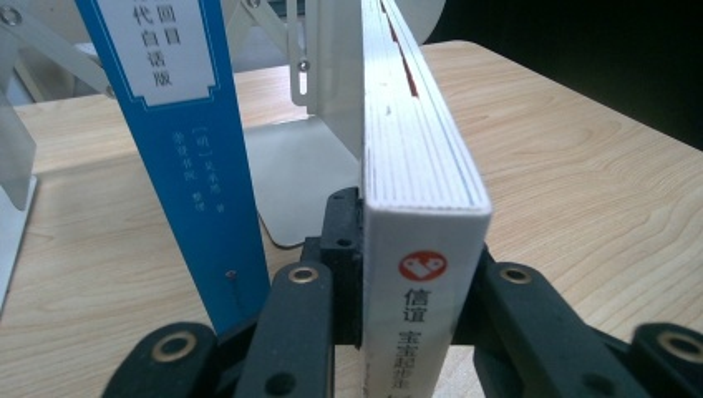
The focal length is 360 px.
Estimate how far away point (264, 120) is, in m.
0.32
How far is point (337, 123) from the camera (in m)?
0.29
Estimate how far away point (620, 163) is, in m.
0.30
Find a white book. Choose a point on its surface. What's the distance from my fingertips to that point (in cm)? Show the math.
Where the fingertips would meet: at (383, 222), depth ~ 11.4 cm
White book: at (425, 196), depth ~ 5.6 cm
Ahead = object depth - fingertip depth = 5.6 - 11.4 = -5.8 cm
Right of the fingertips ~ 0.2 cm
Down from the fingertips ~ -0.8 cm
Straight-line distance = sqrt(ahead**2 + right**2 + down**2) = sqrt((-5.8)**2 + 0.2**2 + (-0.8)**2) = 5.9 cm
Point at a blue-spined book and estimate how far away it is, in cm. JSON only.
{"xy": [159, 38], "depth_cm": 8.0}
